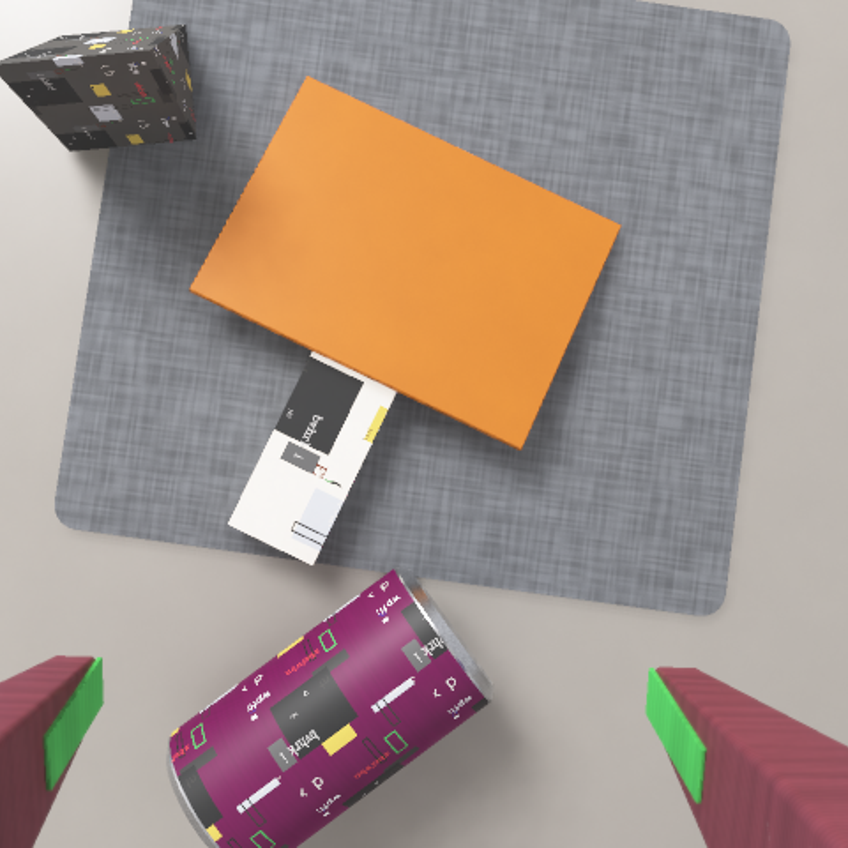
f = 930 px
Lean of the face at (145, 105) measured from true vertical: 0°
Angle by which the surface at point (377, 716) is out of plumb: 82°
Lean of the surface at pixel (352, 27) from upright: 90°
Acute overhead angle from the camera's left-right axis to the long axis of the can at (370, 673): 36°
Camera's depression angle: 86°
